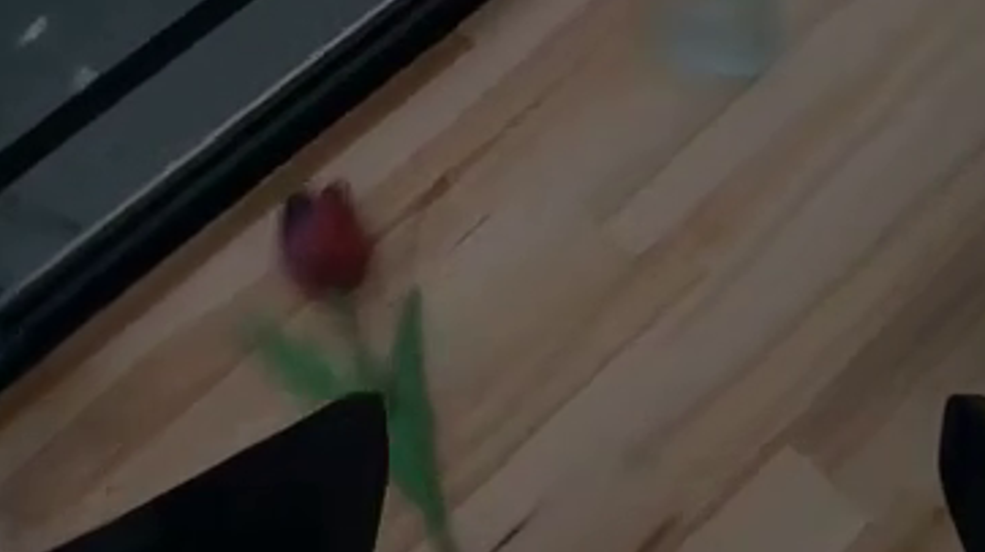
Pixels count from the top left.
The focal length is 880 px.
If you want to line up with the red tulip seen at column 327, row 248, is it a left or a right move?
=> left
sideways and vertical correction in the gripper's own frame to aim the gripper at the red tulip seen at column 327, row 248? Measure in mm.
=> left: 119 and down: 53
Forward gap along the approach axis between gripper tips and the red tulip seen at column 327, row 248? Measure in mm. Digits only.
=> 249
